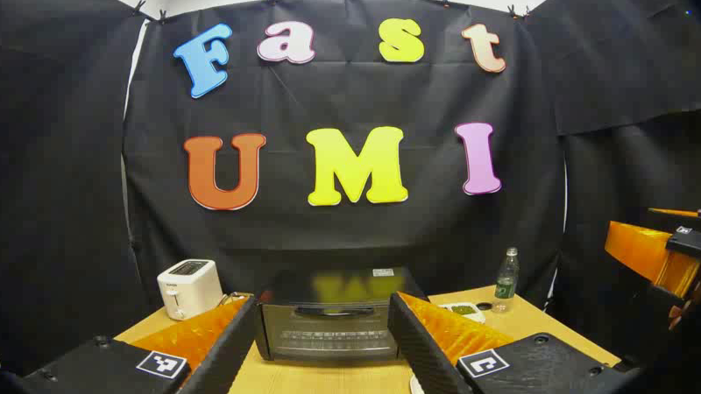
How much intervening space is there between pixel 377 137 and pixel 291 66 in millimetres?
430

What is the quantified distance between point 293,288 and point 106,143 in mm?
857

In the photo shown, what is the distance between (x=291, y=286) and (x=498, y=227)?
0.773 metres

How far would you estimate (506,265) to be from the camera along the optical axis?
1.978 ft

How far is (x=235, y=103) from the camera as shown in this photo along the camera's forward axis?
0.875 metres

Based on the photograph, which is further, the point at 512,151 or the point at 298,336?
the point at 512,151

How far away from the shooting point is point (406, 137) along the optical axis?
92.3 centimetres

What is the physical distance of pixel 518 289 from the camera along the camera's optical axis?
0.919 metres

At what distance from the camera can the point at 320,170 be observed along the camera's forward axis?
0.899 m

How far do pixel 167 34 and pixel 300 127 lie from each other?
0.815m

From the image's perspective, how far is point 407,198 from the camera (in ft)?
2.968

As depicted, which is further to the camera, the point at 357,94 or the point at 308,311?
the point at 357,94

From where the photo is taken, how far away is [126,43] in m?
0.670

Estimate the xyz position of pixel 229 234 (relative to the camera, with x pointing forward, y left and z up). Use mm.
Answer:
(872, 404, -148)

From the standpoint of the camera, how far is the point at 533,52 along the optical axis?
0.864m

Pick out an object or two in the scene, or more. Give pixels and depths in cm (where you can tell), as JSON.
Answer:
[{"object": "dark electric oven", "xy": [331, 329], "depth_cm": 45.4}, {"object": "white toaster", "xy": [189, 288], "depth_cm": 57.4}, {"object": "clear bottle", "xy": [506, 279]}]

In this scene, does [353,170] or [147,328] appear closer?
[147,328]

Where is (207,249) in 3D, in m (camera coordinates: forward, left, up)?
(0.863, 0.489, -0.217)
